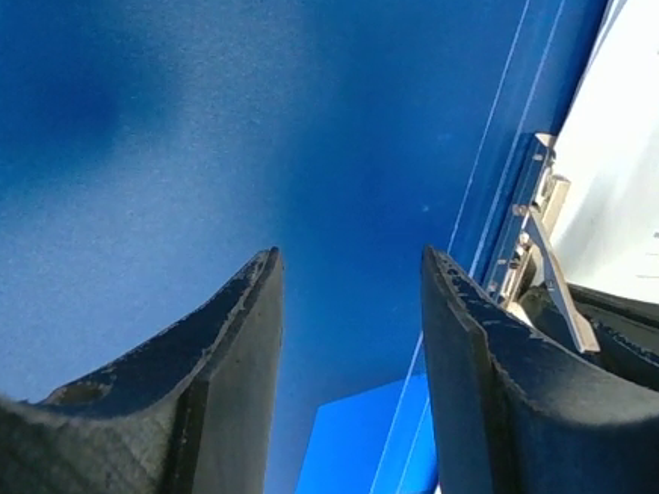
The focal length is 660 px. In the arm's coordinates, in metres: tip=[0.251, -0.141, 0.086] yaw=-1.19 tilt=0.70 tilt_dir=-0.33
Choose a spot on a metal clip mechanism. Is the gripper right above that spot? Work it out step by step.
Metal clip mechanism: pixel (525, 259)
Going straight down, the gripper lands at: (237, 162)
Error right in the picture: about 0.127 m
Error up in the picture: about -0.066 m
Picture right, in the arm's axes = (cos(yaw), sin(yaw)) = (cos(-1.19), sin(-1.19)) = (0.372, -0.928)
Picture up, in the arm's axes = (-sin(yaw), cos(yaw)) = (0.928, 0.372)
Move = error right * picture right + error up * picture up = 0.127 * (0.372, -0.928) + (-0.066) * (0.928, 0.372) = (-0.014, -0.142) m
Target = tip + move = (0.251, -0.141) + (-0.014, -0.142) = (0.237, -0.283) m
Distance to move = sqrt((-0.014)^2 + (-0.142)^2) = 0.143 m
Lined up (within 0.02 m)? 0.143 >= 0.02, so no
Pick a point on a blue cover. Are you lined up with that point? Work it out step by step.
Blue cover: pixel (120, 50)
Going straight down, the gripper lands at: (237, 162)
Error right in the picture: about -0.032 m
Error up in the picture: about 0.040 m
Picture right, in the arm's axes = (cos(yaw), sin(yaw)) = (cos(-1.19), sin(-1.19)) = (0.372, -0.928)
Picture up, in the arm's axes = (-sin(yaw), cos(yaw)) = (0.928, 0.372)
Move = error right * picture right + error up * picture up = -0.032 * (0.372, -0.928) + 0.040 * (0.928, 0.372) = (0.025, 0.045) m
Target = tip + move = (0.251, -0.141) + (0.025, 0.045) = (0.276, -0.096) m
Distance to move = sqrt(0.025^2 + 0.045^2) = 0.051 m
Lined up (within 0.02 m)? 0.051 >= 0.02, so no
